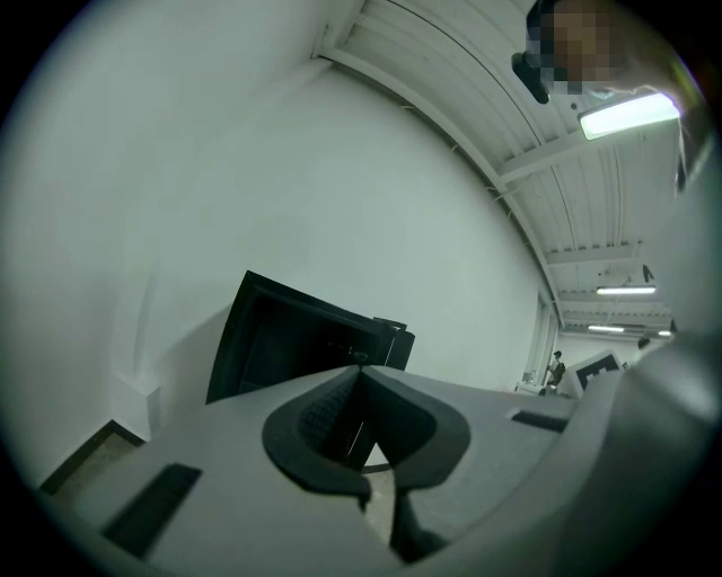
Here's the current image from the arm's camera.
Input: Give me the range from the camera to the spot at pixel (x=429, y=333). (Unit: inches)
Output: 38.6 inches.
Input: I'm trying to figure out if the spot at pixel (x=518, y=314) or the spot at pixel (x=281, y=321) is closer to the camera. Which?
Output: The spot at pixel (x=281, y=321).
Input: What's the distance to the spot at pixel (x=475, y=203) from the camera position (inches)?
Output: 49.7 inches.
Input: If I'm looking through this camera, how far away is the spot at pixel (x=454, y=345) (inches)?
Output: 42.8 inches.
Input: I'm wondering how far the spot at pixel (x=425, y=214) is from the spot at pixel (x=429, y=333). (Unit: inches)
Output: 29.1 inches.
